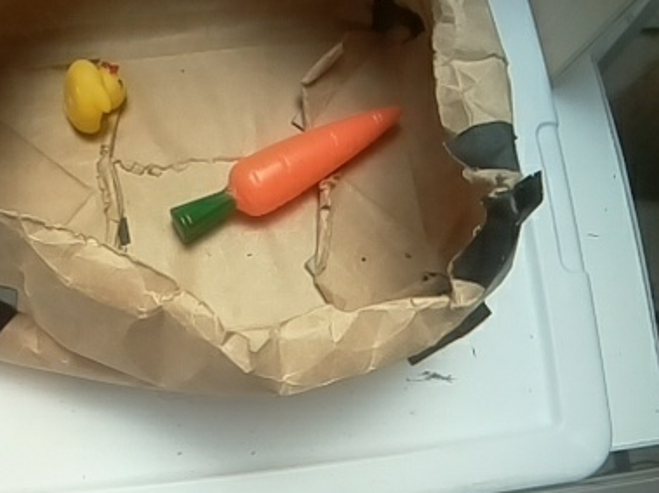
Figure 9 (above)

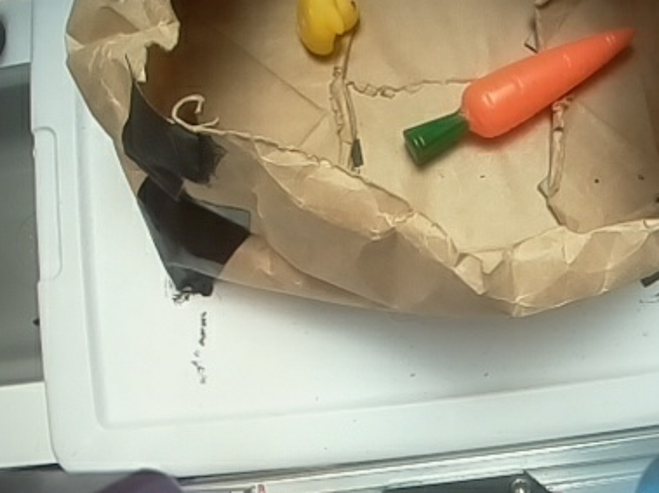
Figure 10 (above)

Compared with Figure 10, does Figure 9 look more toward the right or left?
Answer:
Right
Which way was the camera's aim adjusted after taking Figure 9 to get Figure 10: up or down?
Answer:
Down
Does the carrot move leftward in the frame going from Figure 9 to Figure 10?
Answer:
No
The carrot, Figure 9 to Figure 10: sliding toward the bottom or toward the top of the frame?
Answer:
Toward the top
